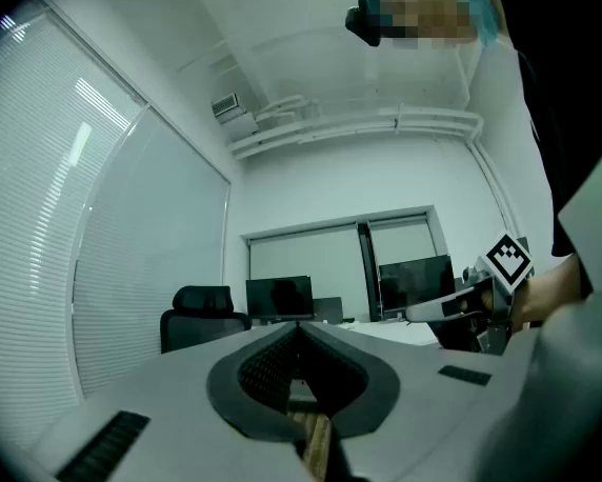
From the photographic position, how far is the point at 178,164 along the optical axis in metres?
1.062

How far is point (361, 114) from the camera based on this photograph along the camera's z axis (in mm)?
1581

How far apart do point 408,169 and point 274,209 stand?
1.785 meters

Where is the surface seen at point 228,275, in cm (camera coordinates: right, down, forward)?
(-76.3, 36.3, 157.6)

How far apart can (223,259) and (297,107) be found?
2.066m

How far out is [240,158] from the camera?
2.017 metres

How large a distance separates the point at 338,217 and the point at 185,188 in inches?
59.76

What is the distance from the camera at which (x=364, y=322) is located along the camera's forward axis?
1.508 meters

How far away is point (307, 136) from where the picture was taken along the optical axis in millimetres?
1835

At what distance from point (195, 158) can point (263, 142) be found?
1.071m

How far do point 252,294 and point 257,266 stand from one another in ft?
1.724

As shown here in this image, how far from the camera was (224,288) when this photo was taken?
85.3cm

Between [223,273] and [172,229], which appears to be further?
[223,273]

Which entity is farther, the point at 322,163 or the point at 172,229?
the point at 322,163

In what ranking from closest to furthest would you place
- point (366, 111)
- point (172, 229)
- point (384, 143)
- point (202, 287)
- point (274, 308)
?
point (202, 287) → point (172, 229) → point (274, 308) → point (366, 111) → point (384, 143)

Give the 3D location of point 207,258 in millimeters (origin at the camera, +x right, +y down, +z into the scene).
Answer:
(-859, 160, 1338)

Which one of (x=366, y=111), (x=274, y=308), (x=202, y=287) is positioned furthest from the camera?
(x=366, y=111)

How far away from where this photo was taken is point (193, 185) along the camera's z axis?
1237 millimetres

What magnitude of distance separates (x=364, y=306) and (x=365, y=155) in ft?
6.179

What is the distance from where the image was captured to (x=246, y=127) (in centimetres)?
180.9

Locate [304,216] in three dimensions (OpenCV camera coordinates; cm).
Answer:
(4.3, -28.4, 181.0)

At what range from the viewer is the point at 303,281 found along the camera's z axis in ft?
4.430

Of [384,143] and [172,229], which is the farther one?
[384,143]
